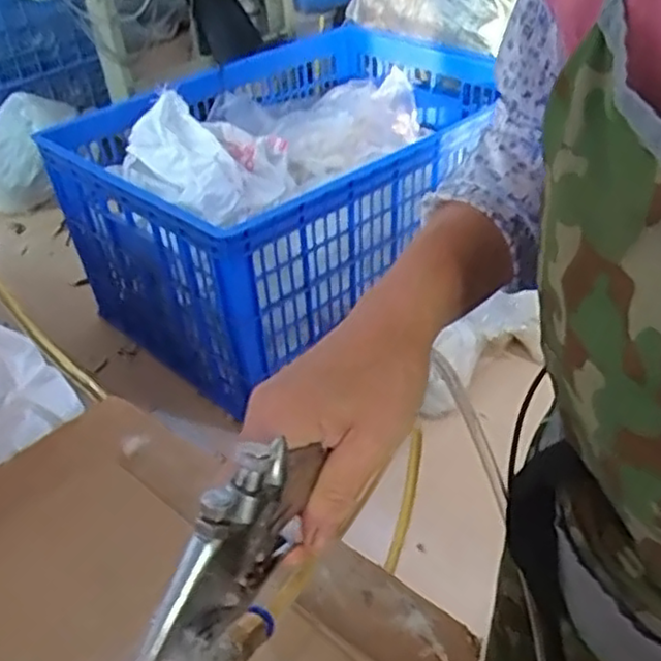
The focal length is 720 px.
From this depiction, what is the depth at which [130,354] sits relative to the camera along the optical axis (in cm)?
178.4

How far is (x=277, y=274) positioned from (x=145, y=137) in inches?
20.55

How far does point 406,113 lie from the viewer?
6.475 feet

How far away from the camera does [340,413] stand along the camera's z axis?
30.3 centimetres

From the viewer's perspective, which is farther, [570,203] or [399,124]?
[399,124]

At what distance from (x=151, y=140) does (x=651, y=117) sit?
154.7 centimetres

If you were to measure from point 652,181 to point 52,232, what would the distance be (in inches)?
87.31

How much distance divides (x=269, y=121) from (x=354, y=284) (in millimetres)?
658

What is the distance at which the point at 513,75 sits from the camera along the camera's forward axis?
37.7 centimetres

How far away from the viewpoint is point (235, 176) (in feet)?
5.257

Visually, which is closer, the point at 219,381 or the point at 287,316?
the point at 287,316

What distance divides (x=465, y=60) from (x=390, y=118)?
10.25 inches

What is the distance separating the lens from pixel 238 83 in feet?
6.452

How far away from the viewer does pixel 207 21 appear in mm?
2433

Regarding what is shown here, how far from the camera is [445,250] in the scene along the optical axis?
35.3cm

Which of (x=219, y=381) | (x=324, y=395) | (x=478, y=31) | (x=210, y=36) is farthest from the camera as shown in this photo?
(x=210, y=36)

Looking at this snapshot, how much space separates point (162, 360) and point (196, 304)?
0.367 metres

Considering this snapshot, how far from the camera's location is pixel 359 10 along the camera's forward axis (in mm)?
2050

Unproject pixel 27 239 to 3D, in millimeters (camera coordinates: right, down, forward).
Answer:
(-880, -265, 2119)

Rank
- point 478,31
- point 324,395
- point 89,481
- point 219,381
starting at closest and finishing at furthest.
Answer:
1. point 324,395
2. point 89,481
3. point 219,381
4. point 478,31

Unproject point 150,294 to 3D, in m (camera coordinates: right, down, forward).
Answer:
(-0.397, -0.078, 1.597)

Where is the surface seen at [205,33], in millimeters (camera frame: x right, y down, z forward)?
(-419, -994, 2437)

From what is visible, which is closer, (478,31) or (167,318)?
(167,318)
